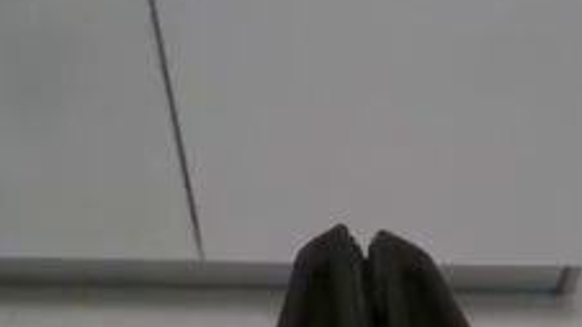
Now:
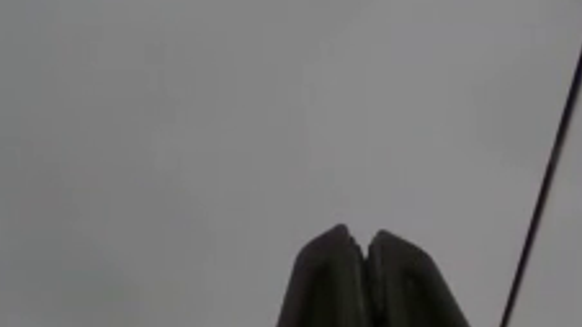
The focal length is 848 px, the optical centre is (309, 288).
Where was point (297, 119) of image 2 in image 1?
out of view
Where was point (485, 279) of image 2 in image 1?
[133, 77]
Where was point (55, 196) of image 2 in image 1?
out of view
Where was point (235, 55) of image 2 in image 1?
out of view
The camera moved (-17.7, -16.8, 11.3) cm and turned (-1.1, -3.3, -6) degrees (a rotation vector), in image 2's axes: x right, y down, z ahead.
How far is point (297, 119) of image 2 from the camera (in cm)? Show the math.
Same point in image 1: out of view, so can't triangulate
Depth by eye ≈ 42.0 cm
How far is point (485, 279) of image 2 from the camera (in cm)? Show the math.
Same point in image 1: (133, 77)
Lens distortion: small
Without the rotation = (133, 77) rotated by (1.1, 3.3, 6) degrees = (206, 47)
Shift in x = 206 - 485 = -279 px
Pixels from centre = 206 - 309 = -103 px
Depth = (focal length × move right - pixels from centre × move ahead) / shift = (848 × (-17.7) - (-103) × 11.3) / (-279) = (-15009.6 - (-1163.9)) / (-279) = -13845.7 / (-279) = 49.6 cm
